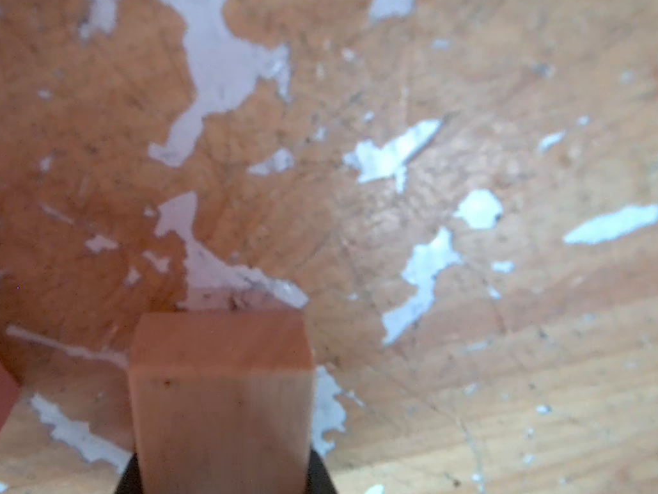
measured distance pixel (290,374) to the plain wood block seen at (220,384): 0.011 metres
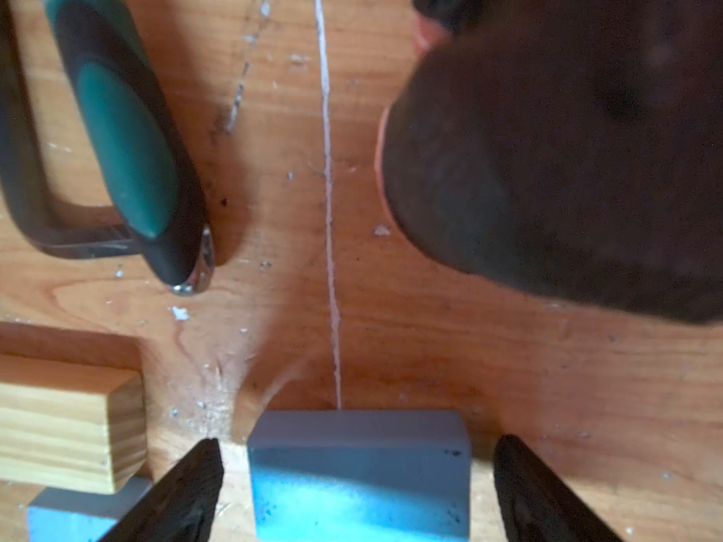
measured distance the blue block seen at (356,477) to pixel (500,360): 0.048 metres
